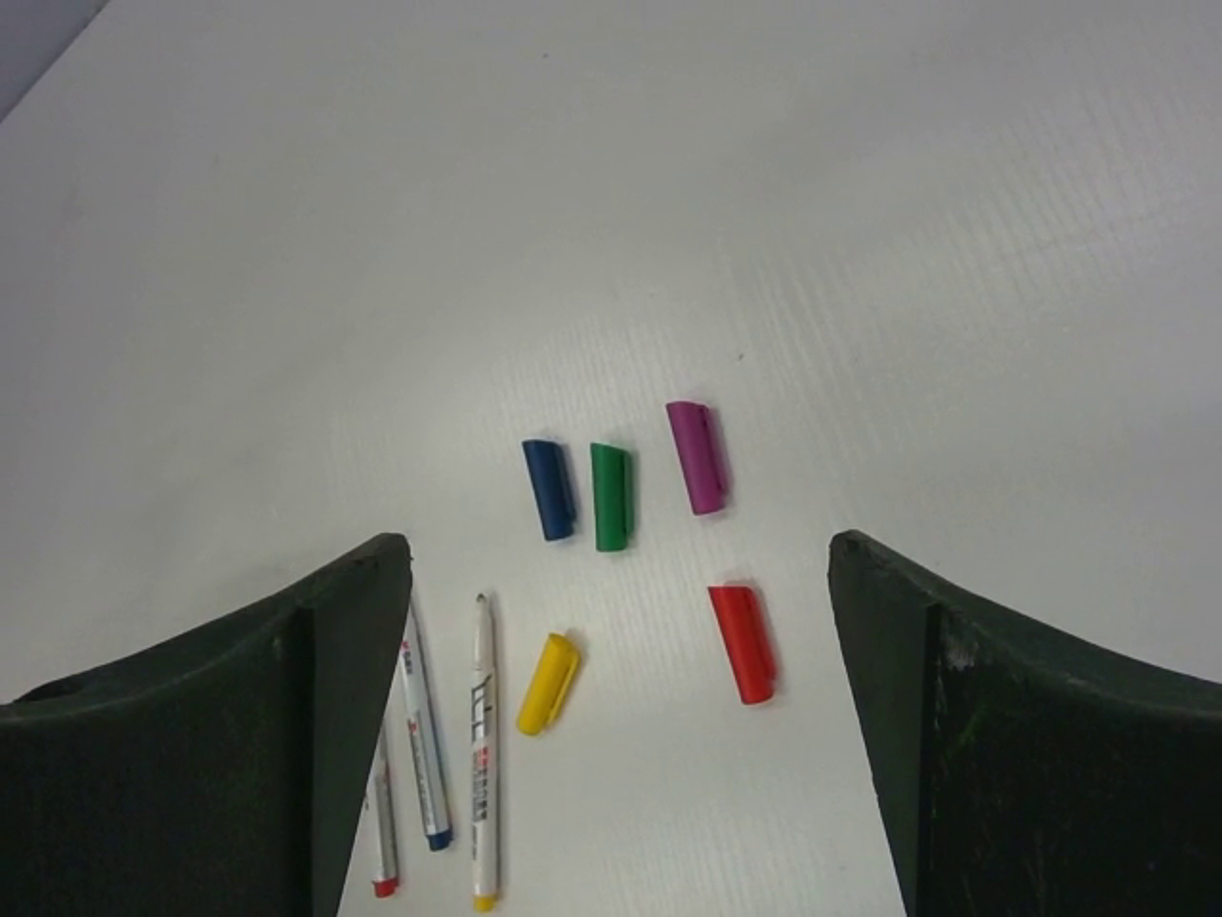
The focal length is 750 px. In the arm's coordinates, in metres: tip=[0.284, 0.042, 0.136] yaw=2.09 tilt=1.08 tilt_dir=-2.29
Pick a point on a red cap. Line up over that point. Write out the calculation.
Red cap: at (743, 644)
Going straight down, the gripper lands at: (807, 544)
Gap right in the picture ≈ -0.021 m
Gap up in the picture ≈ -0.035 m
Picture right, in the arm's axes = (cos(yaw), sin(yaw)) = (cos(2.09), sin(2.09)) = (-0.496, 0.868)
Picture up, in the arm's axes = (-sin(yaw), cos(yaw)) = (-0.868, -0.496)
Move = gap right × picture right + gap up × picture up = -0.021 × (-0.496, 0.868) + (-0.035) × (-0.868, -0.496) = (0.041, -0.001) m
New position = tip + move = (0.284, 0.042) + (0.041, -0.001) = (0.325, 0.041) m
Length of the move = √(0.041² + (-0.001)²) = 0.041 m
Lined up before moving (within 0.02 m)? 0.041 ≥ 0.02, so no
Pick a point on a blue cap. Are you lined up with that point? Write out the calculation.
Blue cap: at (550, 490)
Going straight down, the gripper lands at: (807, 544)
Gap right in the picture ≈ -0.100 m
Gap up in the picture ≈ 0.021 m
Picture right, in the arm's axes = (cos(yaw), sin(yaw)) = (cos(2.09), sin(2.09)) = (-0.496, 0.868)
Picture up, in the arm's axes = (-sin(yaw), cos(yaw)) = (-0.868, -0.496)
Move = gap right × picture right + gap up × picture up = -0.100 × (-0.496, 0.868) + 0.021 × (-0.868, -0.496) = (0.031, -0.097) m
New position = tip + move = (0.284, 0.042) + (0.031, -0.097) = (0.315, -0.055) m
Length of the move = √(0.031² + (-0.097)²) = 0.102 m
Lined up (within 0.02 m)? 0.102 ≥ 0.02, so no
